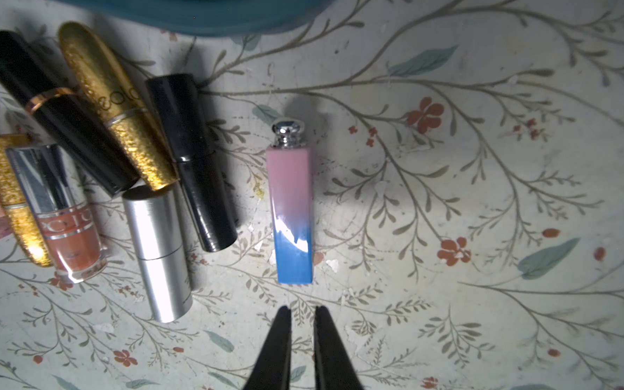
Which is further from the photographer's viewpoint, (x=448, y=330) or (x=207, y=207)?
(x=448, y=330)

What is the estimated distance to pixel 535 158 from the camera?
119 mm

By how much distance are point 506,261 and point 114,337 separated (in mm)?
272

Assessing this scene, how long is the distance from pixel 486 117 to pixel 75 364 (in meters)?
0.330

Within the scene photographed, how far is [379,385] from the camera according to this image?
182mm

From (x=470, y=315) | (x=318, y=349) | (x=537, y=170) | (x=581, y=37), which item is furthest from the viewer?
(x=470, y=315)

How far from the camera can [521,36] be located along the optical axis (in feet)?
0.333

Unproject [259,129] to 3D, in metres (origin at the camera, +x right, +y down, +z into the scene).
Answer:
(-0.027, -0.032, 0.119)

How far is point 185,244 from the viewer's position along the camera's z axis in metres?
0.147

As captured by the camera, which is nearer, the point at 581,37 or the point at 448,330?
the point at 581,37

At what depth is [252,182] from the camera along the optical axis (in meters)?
0.130

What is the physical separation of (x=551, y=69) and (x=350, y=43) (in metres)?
0.090

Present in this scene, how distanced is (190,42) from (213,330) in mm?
170

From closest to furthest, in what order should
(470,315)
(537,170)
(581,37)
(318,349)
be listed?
(318,349)
(581,37)
(537,170)
(470,315)

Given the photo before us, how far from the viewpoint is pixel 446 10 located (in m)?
0.099

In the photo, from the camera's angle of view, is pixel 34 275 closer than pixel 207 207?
No

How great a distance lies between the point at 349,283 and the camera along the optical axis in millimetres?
150

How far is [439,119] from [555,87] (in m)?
0.050

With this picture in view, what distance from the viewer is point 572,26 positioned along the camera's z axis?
100 millimetres

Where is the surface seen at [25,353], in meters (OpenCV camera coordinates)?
(-0.233, 0.121, 0.190)

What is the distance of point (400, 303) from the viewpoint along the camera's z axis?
0.154m

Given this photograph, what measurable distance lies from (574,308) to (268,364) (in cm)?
19.0

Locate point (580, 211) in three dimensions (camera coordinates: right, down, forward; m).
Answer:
(0.140, 0.008, 0.128)
